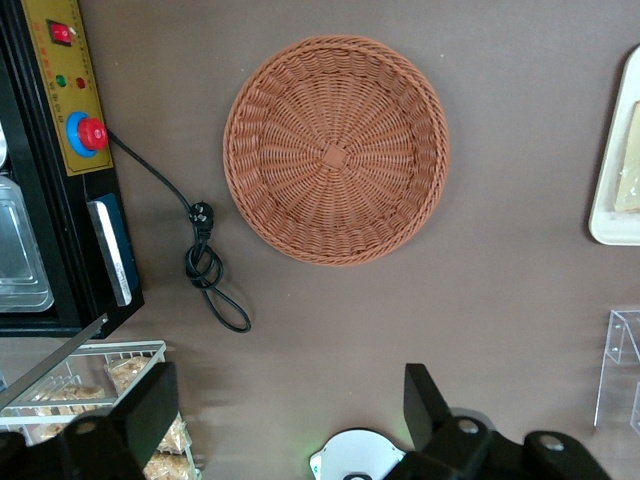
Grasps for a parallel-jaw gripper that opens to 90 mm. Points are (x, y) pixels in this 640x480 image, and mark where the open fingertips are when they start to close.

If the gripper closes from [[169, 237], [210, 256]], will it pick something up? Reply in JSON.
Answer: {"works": false, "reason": "misses"}

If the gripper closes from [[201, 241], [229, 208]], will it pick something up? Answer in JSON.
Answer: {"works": false, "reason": "slips"}

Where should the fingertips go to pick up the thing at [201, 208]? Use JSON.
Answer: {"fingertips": [[185, 218], [220, 217]]}

